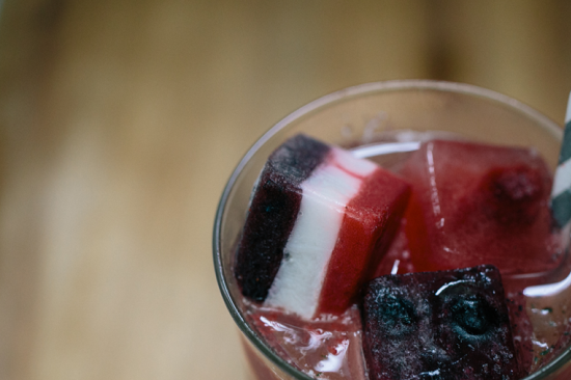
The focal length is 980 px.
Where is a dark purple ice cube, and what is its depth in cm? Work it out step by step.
Location: (438, 334)
Edge pixels: (363, 336), (511, 334)
Size in the image = √((511 − 363)² + (336 − 334)²) = 148 px
True size ≈ 2.9 cm
Distance from the camera = focal length × true size / size in the image = 980 × 2.9 / 148 = 19.2 cm
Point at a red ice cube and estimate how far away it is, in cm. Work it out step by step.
Location: (477, 209)
Edge pixels: (408, 207), (549, 213)
Size in the image = √((549 − 408)² + (213 − 207)²) = 141 px
True size ≈ 3.2 cm
Distance from the camera = focal length × true size / size in the image = 980 × 3.2 / 141 = 22.2 cm
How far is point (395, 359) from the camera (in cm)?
19.1
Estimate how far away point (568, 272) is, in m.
0.220
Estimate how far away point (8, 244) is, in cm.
28.6
